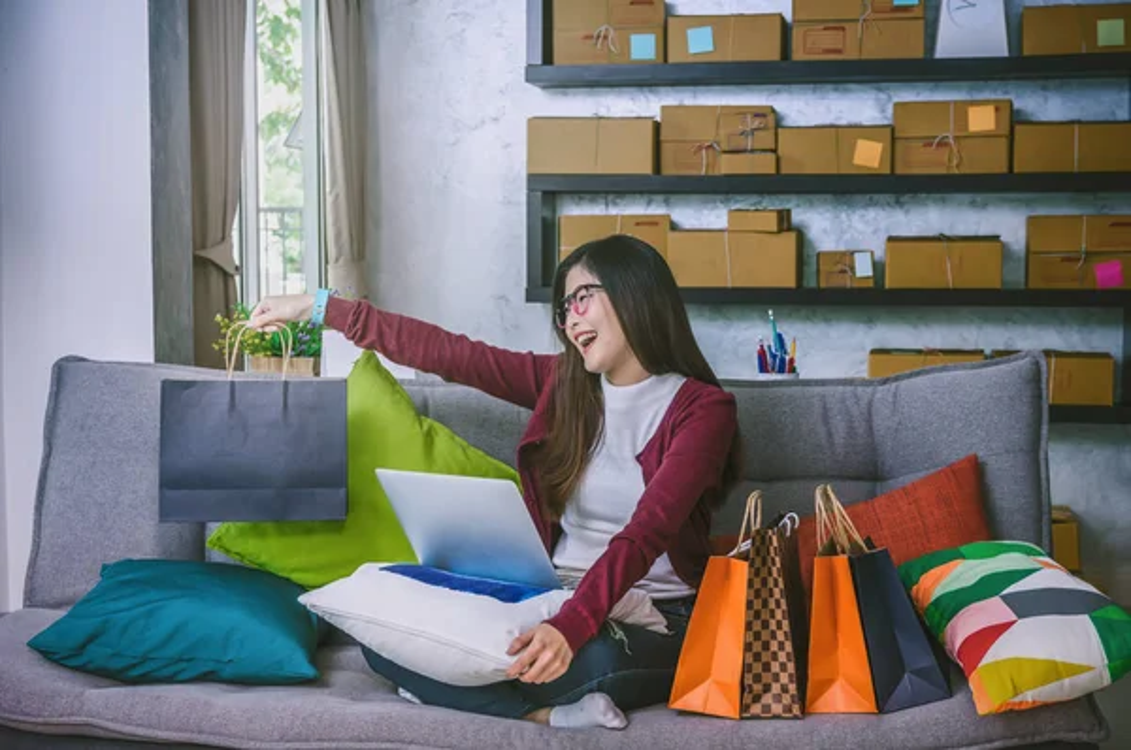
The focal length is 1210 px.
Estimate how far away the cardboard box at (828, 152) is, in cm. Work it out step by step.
Edges: (776, 150), (892, 150)
True size ≈ 40.7 cm
Size in the image = 892 - 776 = 116 px
Depth = focal length × true size / size in the image = 1210 × 40.7 / 116 = 424.5 cm
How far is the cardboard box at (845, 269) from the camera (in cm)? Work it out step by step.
Edges: (816, 269), (874, 269)
True size ≈ 20.7 cm
Size in the image = 874 - 816 = 58 px
Depth = focal length × true size / size in the image = 1210 × 20.7 / 58 = 431.8 cm
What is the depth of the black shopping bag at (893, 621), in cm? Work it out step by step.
Edges: (879, 549), (914, 707)
True size ≈ 22.1 cm
Size in the image = √((914 - 879)² + (707 - 549)²) = 162 px
Depth = focal length × true size / size in the image = 1210 × 22.1 / 162 = 165.1 cm
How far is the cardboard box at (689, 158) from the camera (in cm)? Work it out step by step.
Edges: (658, 158), (719, 158)
True size ≈ 21.7 cm
Size in the image = 719 - 658 = 61 px
Depth = focal length × true size / size in the image = 1210 × 21.7 / 61 = 430.4 cm
